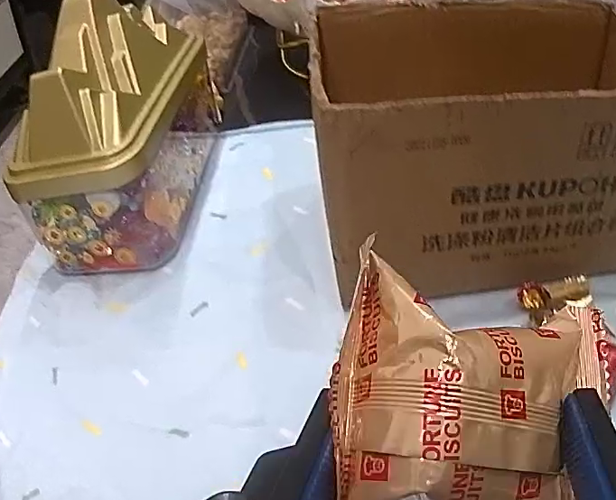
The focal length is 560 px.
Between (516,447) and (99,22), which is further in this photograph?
(99,22)

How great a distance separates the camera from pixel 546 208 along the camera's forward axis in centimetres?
30.0

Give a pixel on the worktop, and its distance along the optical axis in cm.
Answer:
(121, 371), 35.3 cm

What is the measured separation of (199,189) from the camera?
1.571ft

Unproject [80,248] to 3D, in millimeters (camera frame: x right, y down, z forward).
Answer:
(-179, -2, 408)

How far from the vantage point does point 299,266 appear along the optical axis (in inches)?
15.58

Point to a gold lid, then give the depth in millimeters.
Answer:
(112, 136), 356 millimeters

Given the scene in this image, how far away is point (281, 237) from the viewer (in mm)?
420

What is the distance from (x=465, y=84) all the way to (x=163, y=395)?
1.007ft

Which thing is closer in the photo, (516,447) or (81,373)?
(516,447)

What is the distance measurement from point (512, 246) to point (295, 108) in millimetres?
314

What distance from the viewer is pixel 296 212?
0.438 meters

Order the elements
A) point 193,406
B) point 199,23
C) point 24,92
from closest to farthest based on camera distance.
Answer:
point 193,406 → point 199,23 → point 24,92

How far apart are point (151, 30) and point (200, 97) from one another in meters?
0.079

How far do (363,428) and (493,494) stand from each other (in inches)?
1.06

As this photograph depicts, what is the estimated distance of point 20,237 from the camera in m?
1.162

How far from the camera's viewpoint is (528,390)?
9.8 cm

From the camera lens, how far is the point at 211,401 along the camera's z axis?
32.8cm

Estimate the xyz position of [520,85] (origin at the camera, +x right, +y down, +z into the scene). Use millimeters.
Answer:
(160, -131, 396)

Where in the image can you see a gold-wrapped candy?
(557,294)
